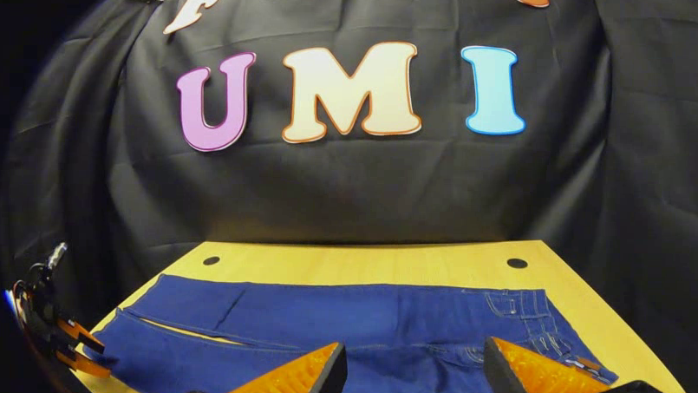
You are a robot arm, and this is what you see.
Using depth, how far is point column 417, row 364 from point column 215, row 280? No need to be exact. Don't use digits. fifty-three centimetres
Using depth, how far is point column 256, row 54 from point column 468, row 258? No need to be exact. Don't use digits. eighty-five centimetres
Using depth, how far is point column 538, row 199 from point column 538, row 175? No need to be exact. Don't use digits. nine centimetres
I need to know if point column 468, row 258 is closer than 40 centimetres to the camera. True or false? false
